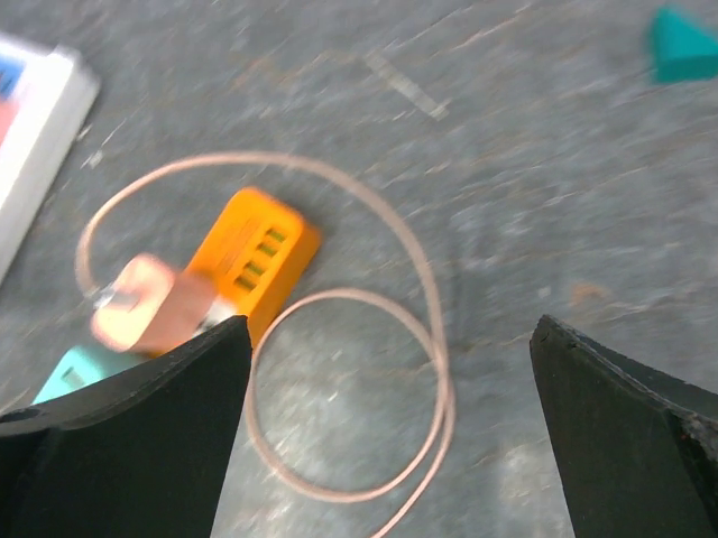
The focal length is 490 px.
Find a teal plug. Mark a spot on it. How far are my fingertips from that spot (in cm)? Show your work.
Where the fingertips would meet: at (390, 325), depth ≈ 15.0 cm
Teal plug: at (693, 53), depth ≈ 25.5 cm
Ahead = object depth - fingertip depth = 25.5 - 15.0 = 10.5 cm
Right of the fingertips ≈ 16.0 cm
Down from the fingertips ≈ -13.3 cm
Total distance = √(ahead² + right² + down²) = √(10.5² + 16.0² + (-13.3)²) = 23.3 cm
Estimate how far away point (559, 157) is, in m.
0.282
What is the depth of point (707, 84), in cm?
27.6
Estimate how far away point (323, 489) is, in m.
0.269
